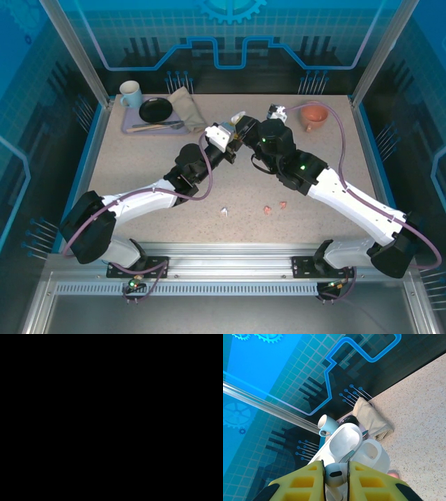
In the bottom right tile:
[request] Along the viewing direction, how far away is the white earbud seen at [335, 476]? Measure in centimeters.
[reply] 8.4 centimetres
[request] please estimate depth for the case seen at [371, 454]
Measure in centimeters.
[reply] 10.7 centimetres
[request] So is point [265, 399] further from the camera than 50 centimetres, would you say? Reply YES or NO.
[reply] YES
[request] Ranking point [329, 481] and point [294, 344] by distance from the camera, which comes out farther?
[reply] point [294, 344]
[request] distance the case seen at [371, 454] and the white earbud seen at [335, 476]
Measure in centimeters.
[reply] 3.7 centimetres
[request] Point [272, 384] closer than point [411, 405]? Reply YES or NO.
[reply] NO
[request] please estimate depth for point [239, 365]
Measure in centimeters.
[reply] 58.9 centimetres
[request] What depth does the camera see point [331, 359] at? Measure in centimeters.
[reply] 52.8 centimetres
